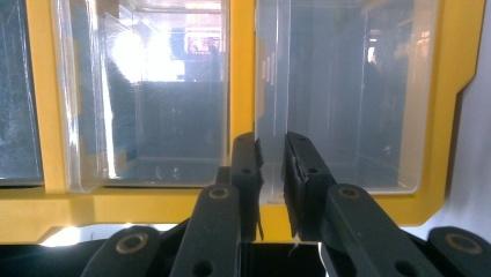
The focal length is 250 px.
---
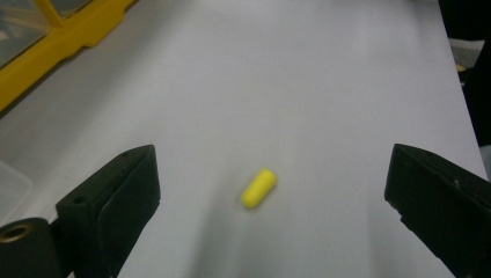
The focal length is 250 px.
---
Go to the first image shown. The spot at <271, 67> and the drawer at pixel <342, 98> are 4.1 cm apart.
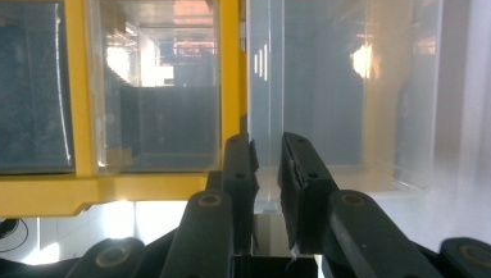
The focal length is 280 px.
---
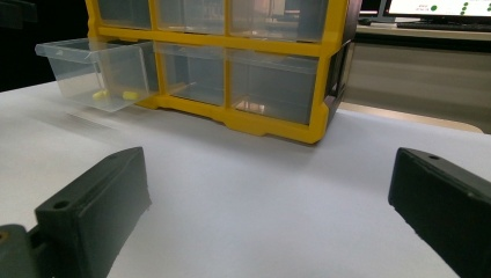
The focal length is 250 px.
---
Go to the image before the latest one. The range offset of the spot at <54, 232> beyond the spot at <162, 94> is 155.3 cm.
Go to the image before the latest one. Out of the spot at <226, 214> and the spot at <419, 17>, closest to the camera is the spot at <226, 214>.
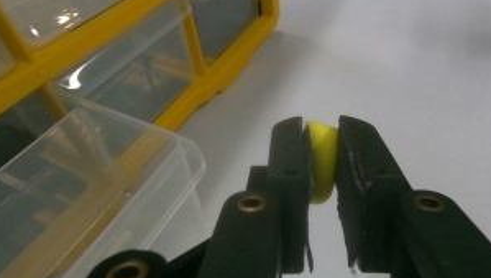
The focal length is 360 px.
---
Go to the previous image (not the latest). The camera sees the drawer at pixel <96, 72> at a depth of 31.0 cm.
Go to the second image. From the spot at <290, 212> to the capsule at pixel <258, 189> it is 2.5 cm.
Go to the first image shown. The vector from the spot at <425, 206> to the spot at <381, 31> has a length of 8.0 cm.
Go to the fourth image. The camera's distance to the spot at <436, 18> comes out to 123.5 cm.
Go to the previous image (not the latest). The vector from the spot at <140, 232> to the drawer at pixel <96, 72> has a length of 22.1 cm.
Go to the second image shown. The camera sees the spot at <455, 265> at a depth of 6.8 cm.
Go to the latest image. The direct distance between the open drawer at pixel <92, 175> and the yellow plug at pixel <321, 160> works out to 16.7 cm.
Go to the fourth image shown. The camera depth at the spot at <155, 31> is 35.1 cm.
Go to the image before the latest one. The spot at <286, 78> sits 29.9 cm from the camera.
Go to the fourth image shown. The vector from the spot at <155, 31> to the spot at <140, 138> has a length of 15.3 cm.
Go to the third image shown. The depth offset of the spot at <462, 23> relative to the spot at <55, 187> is -3.3 cm.
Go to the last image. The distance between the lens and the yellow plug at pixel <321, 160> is 9.1 cm.
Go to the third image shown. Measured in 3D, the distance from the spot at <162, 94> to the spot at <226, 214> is 13.9 cm.
